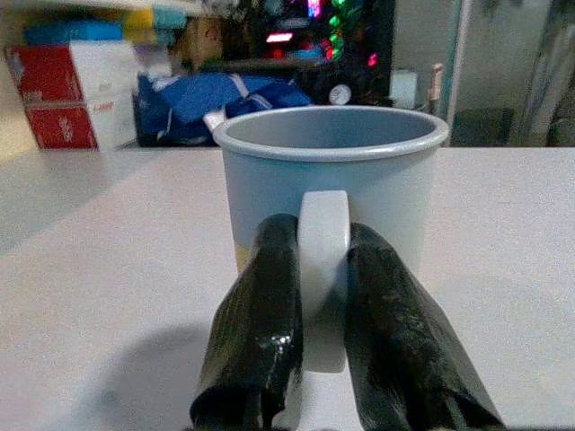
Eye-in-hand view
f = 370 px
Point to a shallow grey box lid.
Not in view
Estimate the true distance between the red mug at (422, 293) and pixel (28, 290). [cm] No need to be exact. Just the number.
Not in this picture
Point to the pale blue mug, then give the depth in cm.
(331, 176), 10 centimetres
